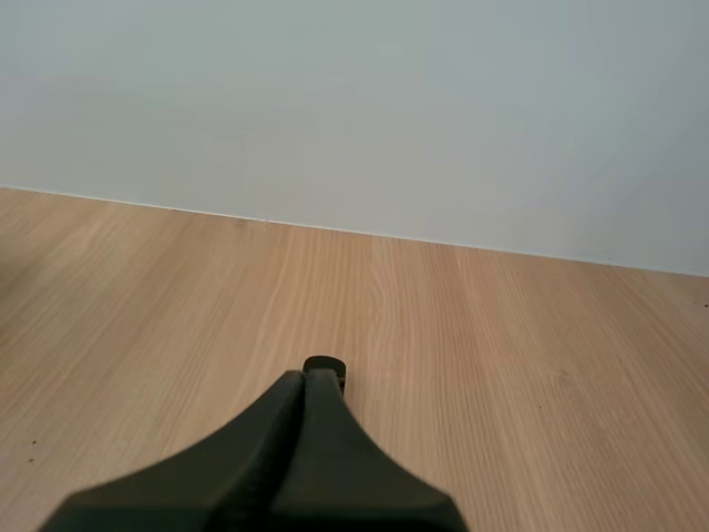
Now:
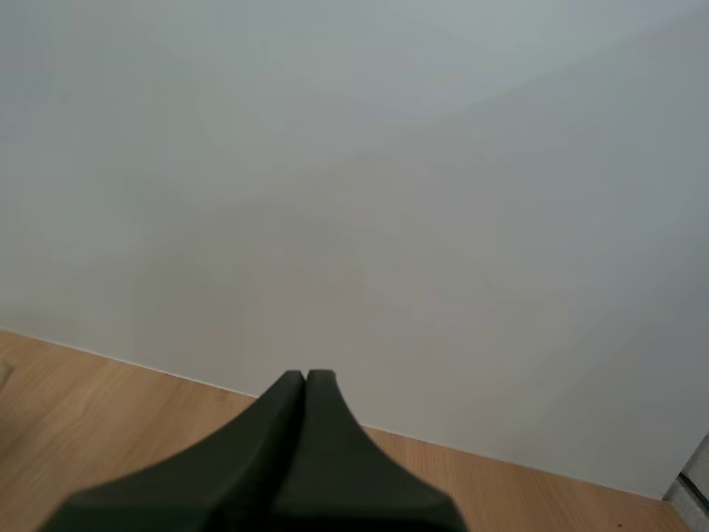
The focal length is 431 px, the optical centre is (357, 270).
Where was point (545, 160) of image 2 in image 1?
out of view
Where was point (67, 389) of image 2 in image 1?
[66, 231]
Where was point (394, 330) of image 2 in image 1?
[431, 110]
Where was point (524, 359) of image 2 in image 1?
[594, 126]
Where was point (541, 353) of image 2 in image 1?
[616, 113]
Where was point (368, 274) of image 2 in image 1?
[391, 33]
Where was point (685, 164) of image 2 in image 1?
out of view
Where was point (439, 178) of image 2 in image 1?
out of view
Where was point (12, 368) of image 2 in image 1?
[1, 216]
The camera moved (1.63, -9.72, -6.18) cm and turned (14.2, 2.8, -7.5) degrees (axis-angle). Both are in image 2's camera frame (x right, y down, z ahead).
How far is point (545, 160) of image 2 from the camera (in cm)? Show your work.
Same point in image 1: out of view, so can't triangulate
Depth ≈ 38.0 cm
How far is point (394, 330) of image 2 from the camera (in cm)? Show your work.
Same point in image 1: (431, 110)
Lens distortion: small
Without the rotation = (431, 110) rotated by (-14.2, -2.8, 7.5) degrees = (418, 233)
Parallax in y = 233 - 330 = -97 px
Pixels from centre = 233 - 270 = -37 px
Depth = (focal length × move down - pixels from centre × move ahead) / parallax = (431 × (-9.72) - (-37) × (-6.18)) / (-97) = (-4189.32 - 228.66) / (-97) = -4417.98 / (-97) = 45.5 cm
